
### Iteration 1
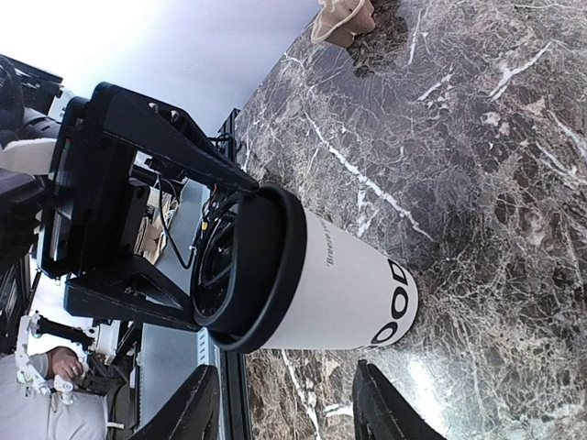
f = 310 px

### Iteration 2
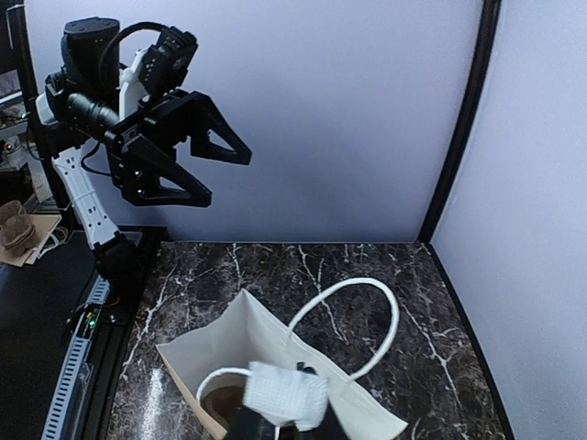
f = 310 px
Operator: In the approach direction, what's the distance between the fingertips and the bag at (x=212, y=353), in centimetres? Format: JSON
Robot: {"estimate_cm": 16}
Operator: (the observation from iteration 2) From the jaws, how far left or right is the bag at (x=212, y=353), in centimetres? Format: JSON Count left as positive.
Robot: {"left_cm": 8}
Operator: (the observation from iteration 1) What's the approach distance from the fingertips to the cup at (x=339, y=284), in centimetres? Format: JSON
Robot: {"estimate_cm": 5}
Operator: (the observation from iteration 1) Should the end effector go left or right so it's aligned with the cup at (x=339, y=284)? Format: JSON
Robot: {"estimate": "right"}
